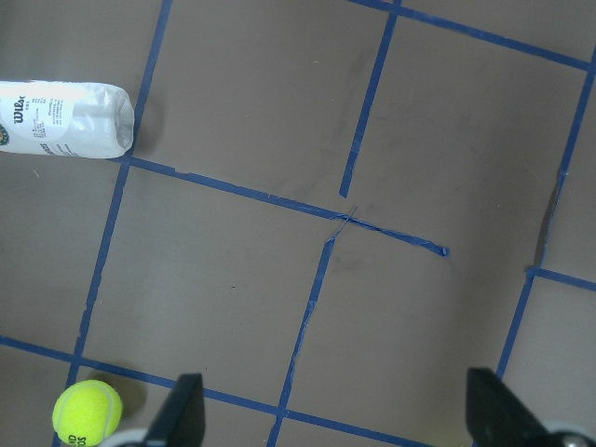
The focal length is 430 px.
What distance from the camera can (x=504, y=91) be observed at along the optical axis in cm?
48.4

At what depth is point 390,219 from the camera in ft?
1.61

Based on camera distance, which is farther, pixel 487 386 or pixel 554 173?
pixel 554 173

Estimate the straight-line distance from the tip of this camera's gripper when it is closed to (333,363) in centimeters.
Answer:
35.9

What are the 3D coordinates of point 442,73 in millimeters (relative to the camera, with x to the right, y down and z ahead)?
(160, -169, 481)

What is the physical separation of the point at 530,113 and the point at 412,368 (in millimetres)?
322

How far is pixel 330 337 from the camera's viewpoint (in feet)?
1.64

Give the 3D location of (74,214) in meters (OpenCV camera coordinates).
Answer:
(-0.252, -0.012, 0.484)

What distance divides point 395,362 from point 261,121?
0.32 meters

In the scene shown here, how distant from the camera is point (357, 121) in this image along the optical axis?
19.01 inches

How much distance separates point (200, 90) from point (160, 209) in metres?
0.14

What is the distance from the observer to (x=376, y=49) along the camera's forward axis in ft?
1.57

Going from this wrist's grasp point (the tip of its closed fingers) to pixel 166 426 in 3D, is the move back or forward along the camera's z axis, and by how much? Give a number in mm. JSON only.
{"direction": "back", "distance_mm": 48}

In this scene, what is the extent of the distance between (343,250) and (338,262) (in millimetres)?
14

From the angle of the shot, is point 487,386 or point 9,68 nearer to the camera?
point 487,386

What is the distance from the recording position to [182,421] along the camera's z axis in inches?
4.79

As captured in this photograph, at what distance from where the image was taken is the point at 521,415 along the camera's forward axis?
11.3cm

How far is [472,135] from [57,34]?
47.2cm

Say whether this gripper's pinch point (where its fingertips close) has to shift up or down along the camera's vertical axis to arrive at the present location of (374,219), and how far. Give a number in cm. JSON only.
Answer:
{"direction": "up", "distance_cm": 6.4}

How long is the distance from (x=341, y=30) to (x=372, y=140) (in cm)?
12.5

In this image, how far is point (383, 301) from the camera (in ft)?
1.64

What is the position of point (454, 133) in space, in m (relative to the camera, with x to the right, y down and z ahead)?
(0.175, -0.103, 0.486)

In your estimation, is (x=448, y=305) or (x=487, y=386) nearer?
(x=487, y=386)

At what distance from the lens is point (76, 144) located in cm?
41.9

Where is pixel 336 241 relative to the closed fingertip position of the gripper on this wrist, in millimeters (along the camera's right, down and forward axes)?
(31, -39, 332)
